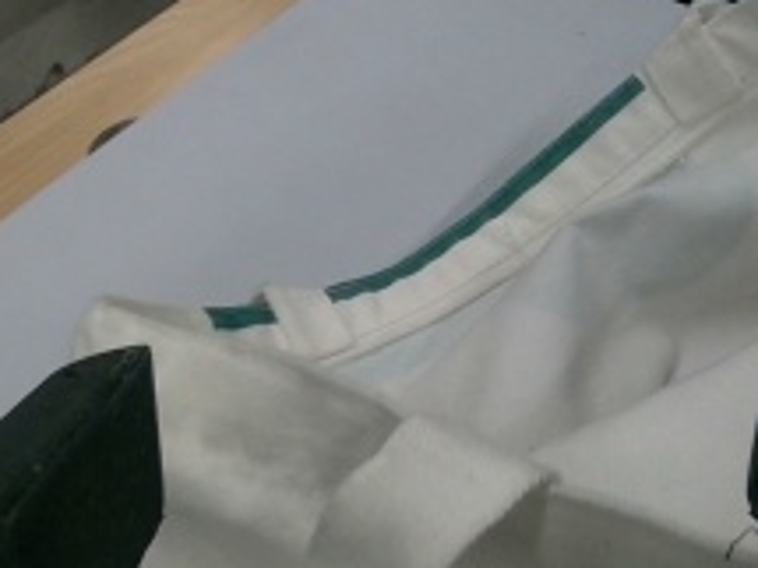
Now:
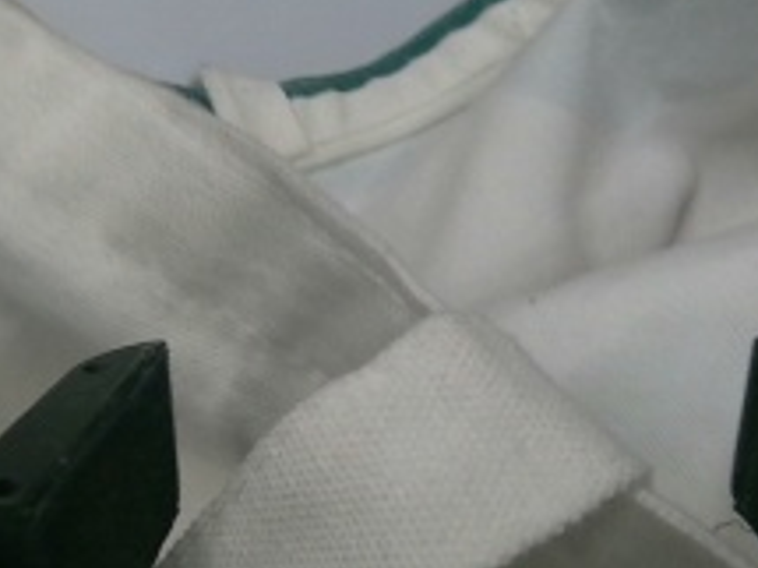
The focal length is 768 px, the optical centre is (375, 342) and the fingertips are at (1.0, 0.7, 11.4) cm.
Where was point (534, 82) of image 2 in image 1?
[537, 299]
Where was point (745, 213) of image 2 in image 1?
[720, 354]
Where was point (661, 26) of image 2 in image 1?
[628, 245]
